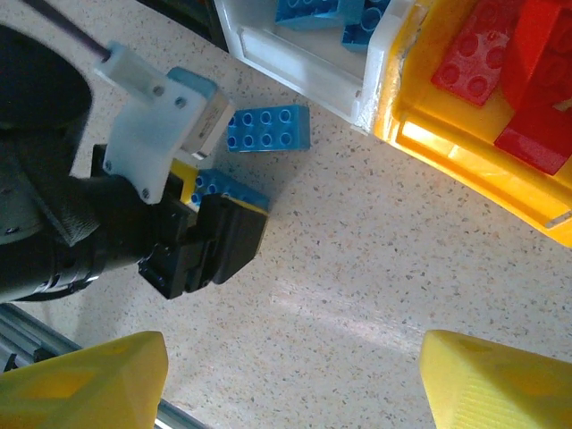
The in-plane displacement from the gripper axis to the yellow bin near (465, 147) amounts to 9.0 cm right and 2.5 cm up.
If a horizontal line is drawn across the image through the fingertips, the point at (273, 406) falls below it.
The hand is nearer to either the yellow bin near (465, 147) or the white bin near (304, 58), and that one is the yellow bin.
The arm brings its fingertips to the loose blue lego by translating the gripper 1.5 cm left, 1.8 cm up and 19.2 cm forward.
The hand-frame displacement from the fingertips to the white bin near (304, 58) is 0.8 cm right, 6.5 cm up and 16.6 cm forward.
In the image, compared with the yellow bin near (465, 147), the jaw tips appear lower.
